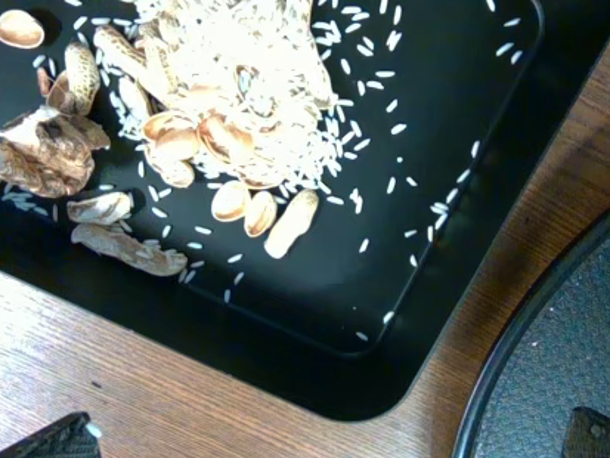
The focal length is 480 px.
the black tray seen at (279, 339) observed depth - 216 millimetres
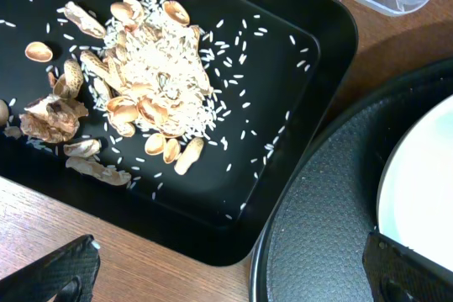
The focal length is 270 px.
the black tray seen at (194, 219) observed depth - 223 millimetres
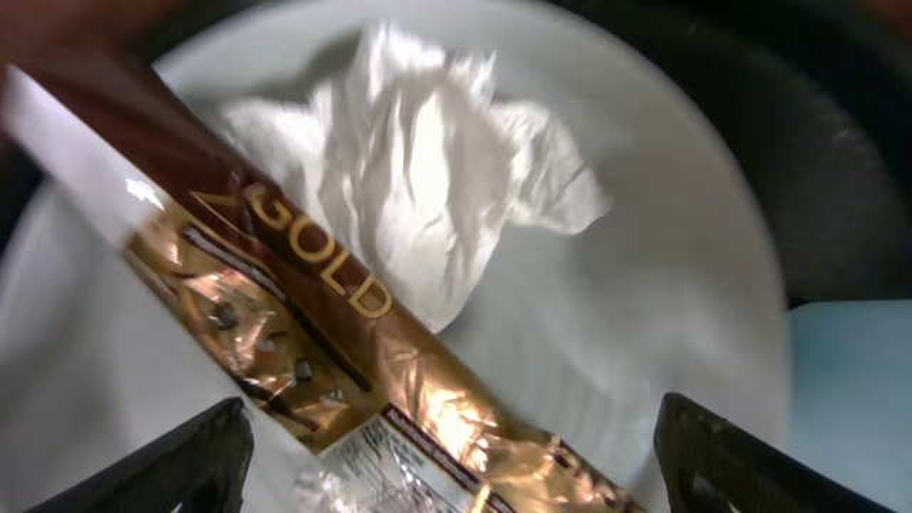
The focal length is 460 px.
the wrapper seen at (295, 319) observed depth - 87 millimetres
